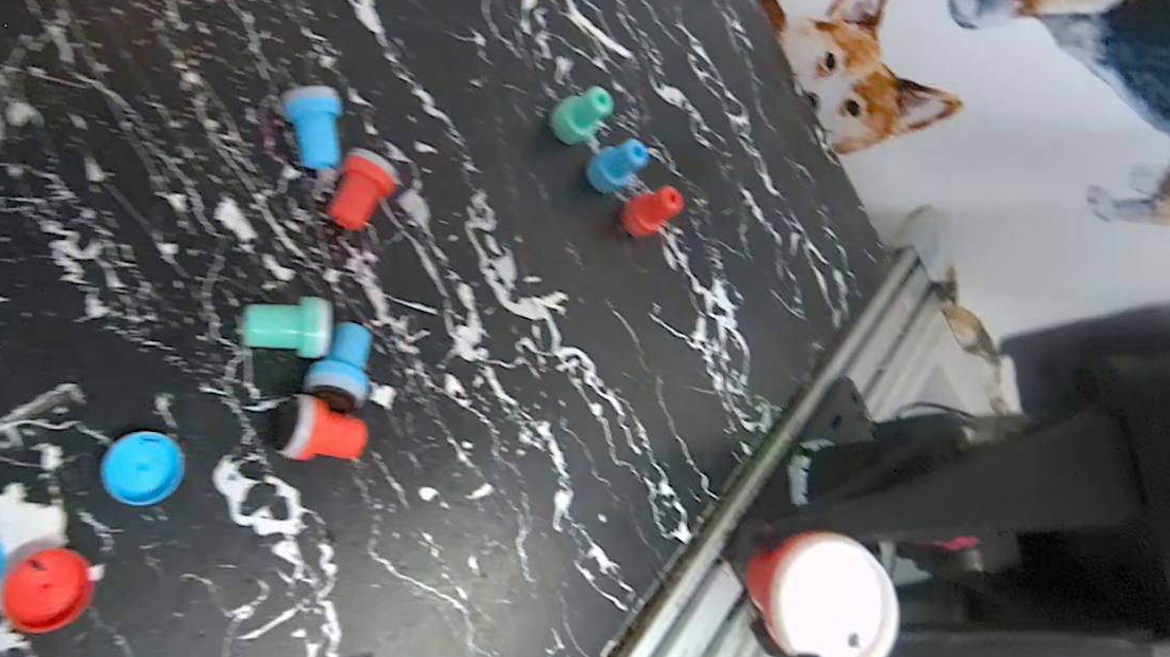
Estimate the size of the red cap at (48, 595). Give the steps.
Physical span ≈ 2.7 cm
Endpoints: (34, 553), (59, 627)
Apparent span = √((59 - 34)² + (627 - 553)²) = 78 px
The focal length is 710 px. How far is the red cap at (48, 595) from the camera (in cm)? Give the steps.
Depth = focal length · physical span / apparent span = 710 · 2.7 / 78 = 24.6 cm
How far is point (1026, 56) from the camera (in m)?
0.585
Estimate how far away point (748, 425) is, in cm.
51.3
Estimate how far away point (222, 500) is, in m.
0.302
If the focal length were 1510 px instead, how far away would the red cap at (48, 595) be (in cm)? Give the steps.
Depth = focal length · physical span / apparent span = 1510 · 2.7 / 78 = 52.3 cm
